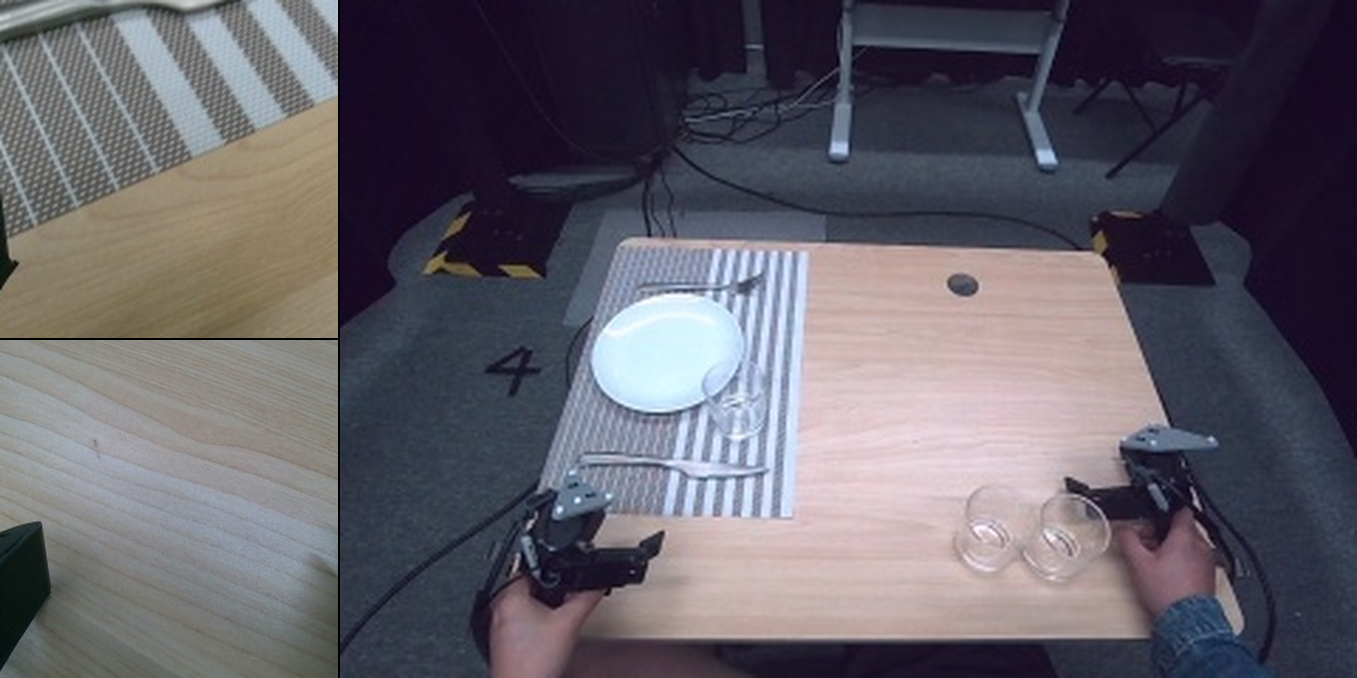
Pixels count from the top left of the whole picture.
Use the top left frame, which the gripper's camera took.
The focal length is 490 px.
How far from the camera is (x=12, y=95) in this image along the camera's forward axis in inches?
5.97

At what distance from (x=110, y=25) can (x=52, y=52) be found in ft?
0.072

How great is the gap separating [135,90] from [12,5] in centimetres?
4.8

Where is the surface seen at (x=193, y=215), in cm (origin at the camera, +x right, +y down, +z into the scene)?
(0.7, 1.4, 14.0)

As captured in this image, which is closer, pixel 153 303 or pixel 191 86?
pixel 153 303

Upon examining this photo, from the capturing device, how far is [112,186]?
0.464 feet

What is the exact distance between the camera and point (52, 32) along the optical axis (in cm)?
16.3

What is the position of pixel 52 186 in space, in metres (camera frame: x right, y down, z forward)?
(-0.034, 0.005, 0.140)

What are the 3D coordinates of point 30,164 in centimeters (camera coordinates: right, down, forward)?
(-4.1, -0.1, 14.2)

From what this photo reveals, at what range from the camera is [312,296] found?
133mm

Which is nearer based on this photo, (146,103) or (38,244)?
(38,244)

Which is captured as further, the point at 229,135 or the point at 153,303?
the point at 229,135

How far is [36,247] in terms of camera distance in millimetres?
132

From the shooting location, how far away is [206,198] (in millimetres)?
142

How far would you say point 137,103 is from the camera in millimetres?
154

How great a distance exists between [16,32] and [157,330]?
0.339ft

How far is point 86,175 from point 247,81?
0.061 meters

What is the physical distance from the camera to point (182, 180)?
14.4cm

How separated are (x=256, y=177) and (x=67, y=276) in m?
0.062

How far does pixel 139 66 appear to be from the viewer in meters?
0.160

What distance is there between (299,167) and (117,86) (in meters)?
0.062
